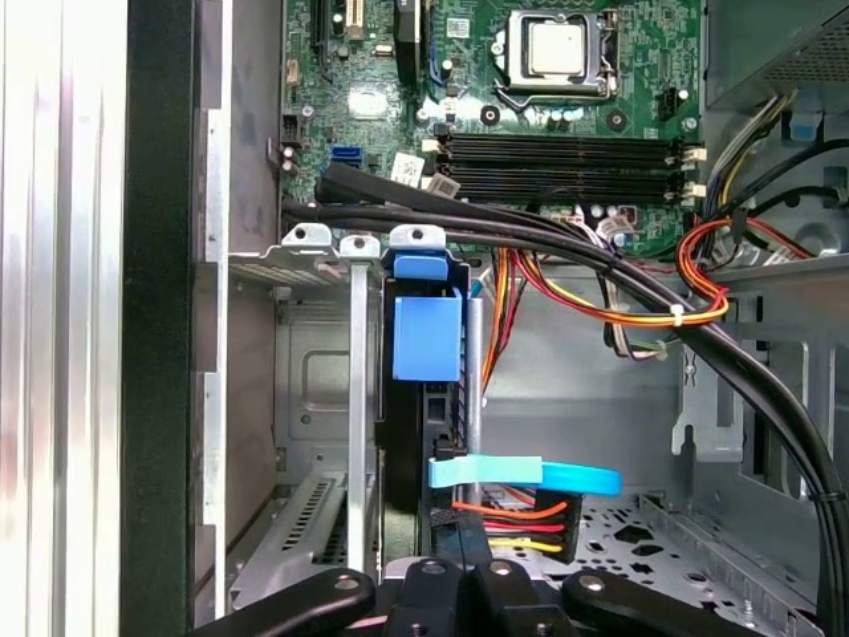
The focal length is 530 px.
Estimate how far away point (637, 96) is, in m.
0.307
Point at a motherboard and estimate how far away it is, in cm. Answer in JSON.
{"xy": [555, 102], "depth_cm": 30.5}
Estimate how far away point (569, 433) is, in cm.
32.2
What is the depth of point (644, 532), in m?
0.277
